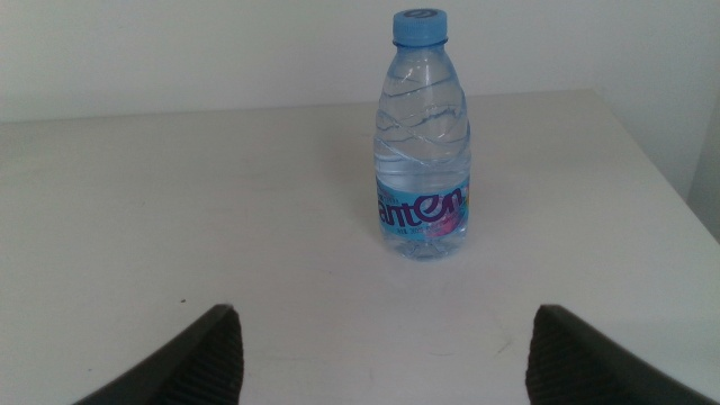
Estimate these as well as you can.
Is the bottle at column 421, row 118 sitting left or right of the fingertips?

right

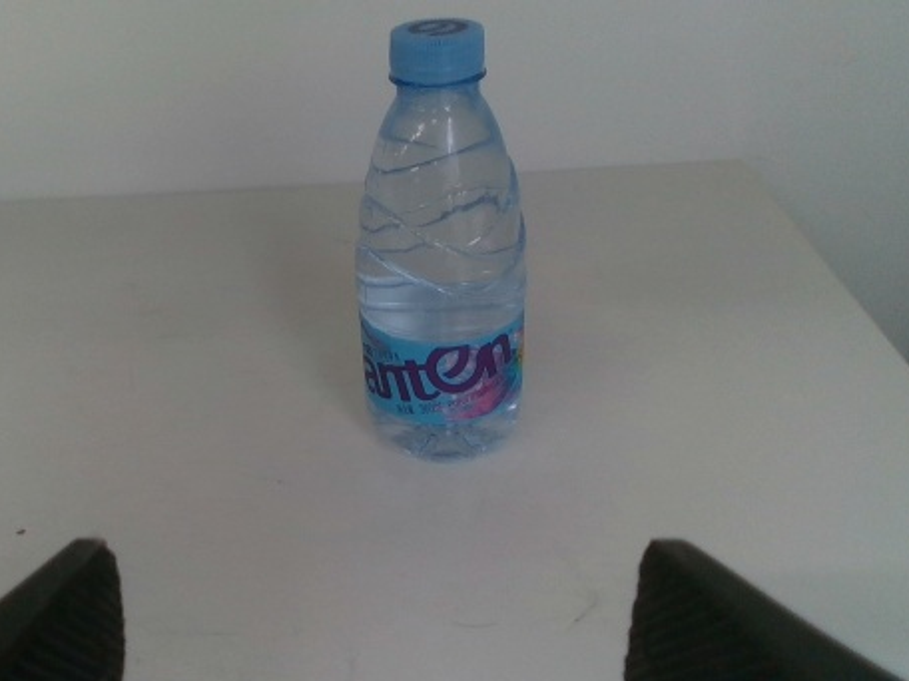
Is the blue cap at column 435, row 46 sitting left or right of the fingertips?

right

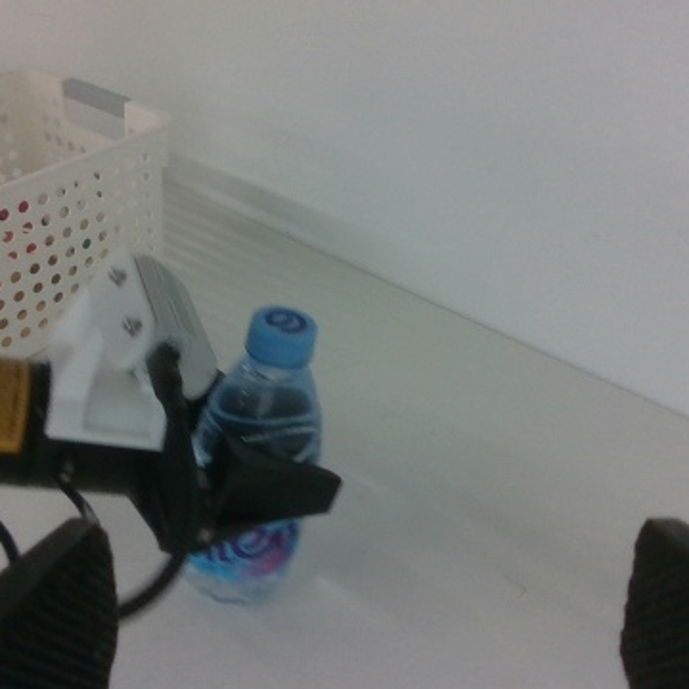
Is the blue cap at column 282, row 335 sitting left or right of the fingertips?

left

